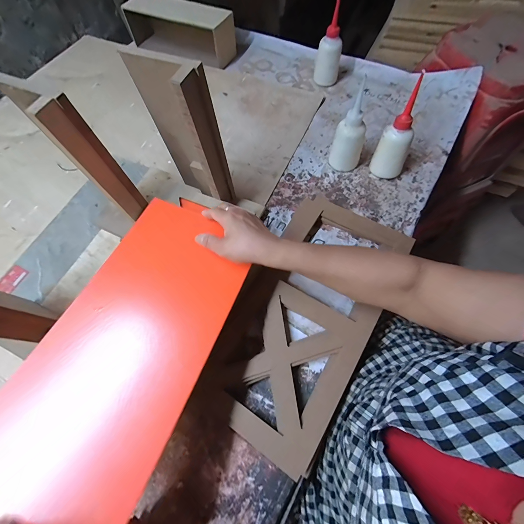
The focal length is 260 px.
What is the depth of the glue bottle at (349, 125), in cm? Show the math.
Endpoints: (365, 74), (337, 171)
Physical size ≈ 19.6 cm
Size in pixels = √((365 - 337)² + (171 - 74)²) = 101 px
Depth = focal length · physical size / size in pixels = 260 · 19.6 / 101 = 50.5 cm
